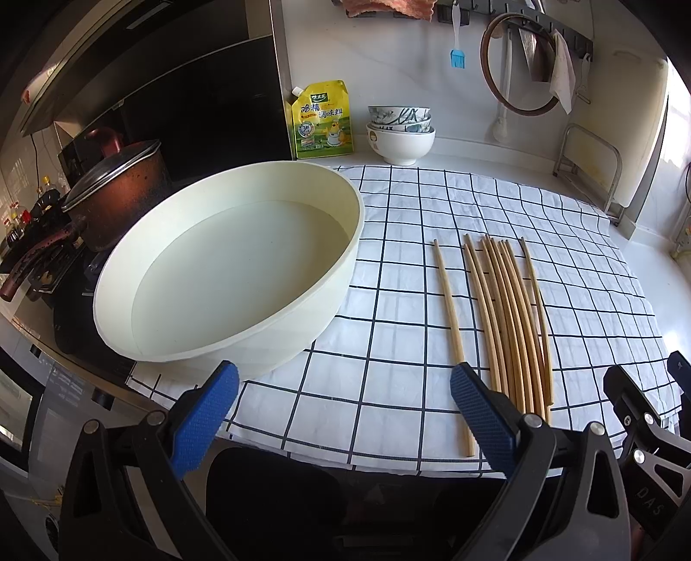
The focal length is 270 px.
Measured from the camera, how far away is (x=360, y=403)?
0.18 metres

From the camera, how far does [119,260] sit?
0.23m

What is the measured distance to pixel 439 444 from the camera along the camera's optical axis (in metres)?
0.16

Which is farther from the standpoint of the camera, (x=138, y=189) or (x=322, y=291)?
(x=138, y=189)

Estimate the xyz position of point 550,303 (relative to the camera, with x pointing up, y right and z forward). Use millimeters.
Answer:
(-15, 231, 232)

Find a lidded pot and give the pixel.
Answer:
[116, 190]

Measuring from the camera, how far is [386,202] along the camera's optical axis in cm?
37.3

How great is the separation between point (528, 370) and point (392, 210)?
269 mm

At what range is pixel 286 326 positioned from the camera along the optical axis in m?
0.15

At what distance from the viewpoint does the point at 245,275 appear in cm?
25.3

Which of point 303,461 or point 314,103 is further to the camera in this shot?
point 314,103

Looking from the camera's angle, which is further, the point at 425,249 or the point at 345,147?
the point at 345,147

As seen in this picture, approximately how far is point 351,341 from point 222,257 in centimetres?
17.4

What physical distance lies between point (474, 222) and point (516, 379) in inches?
9.16

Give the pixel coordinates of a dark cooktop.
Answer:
[87, 311]

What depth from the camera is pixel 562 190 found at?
43.8 cm

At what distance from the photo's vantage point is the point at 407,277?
0.27 meters

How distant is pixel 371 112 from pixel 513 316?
1.363 ft

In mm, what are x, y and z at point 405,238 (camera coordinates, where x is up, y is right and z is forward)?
(62, 74, 314)
